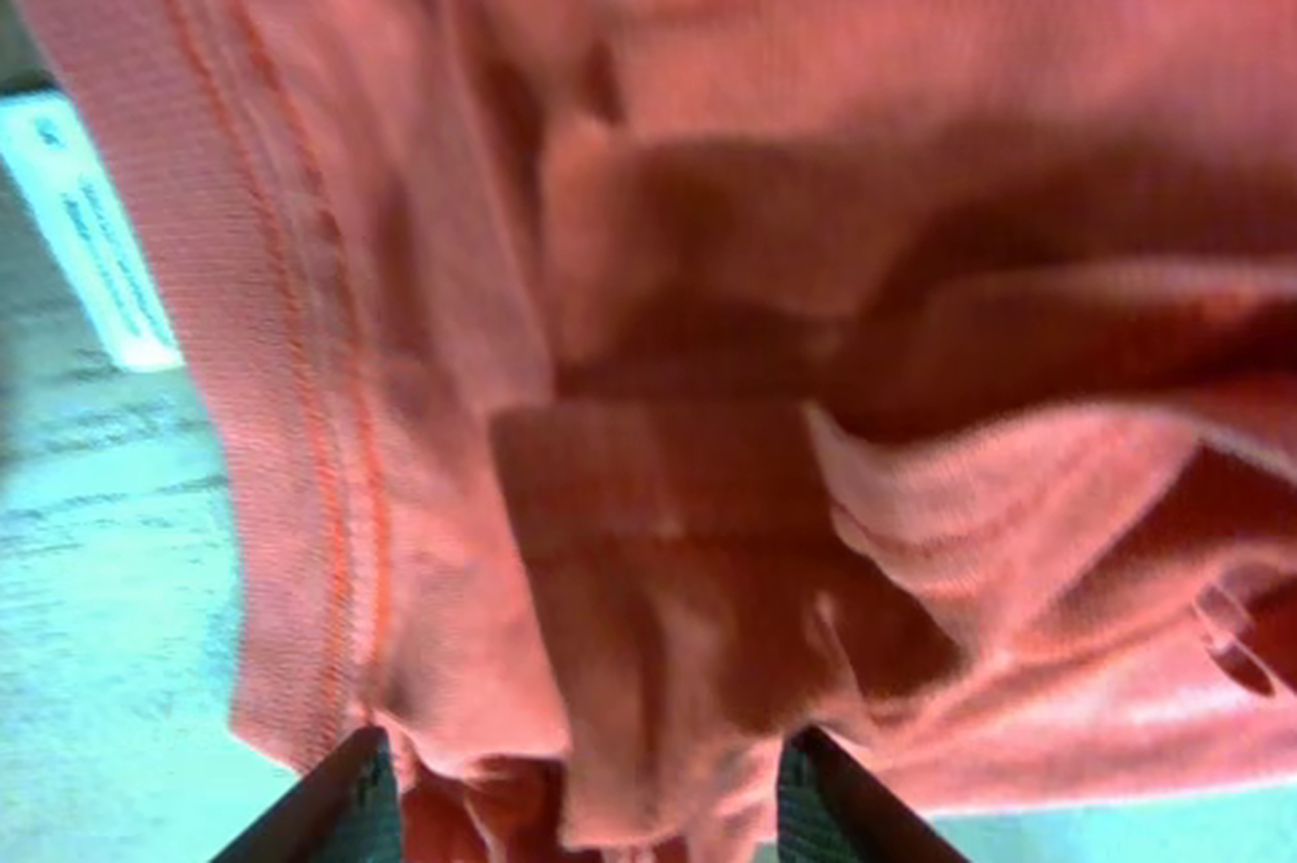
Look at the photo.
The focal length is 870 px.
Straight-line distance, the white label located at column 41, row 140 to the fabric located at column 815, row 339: 9.2 cm.
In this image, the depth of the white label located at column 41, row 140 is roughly 9.4 cm.
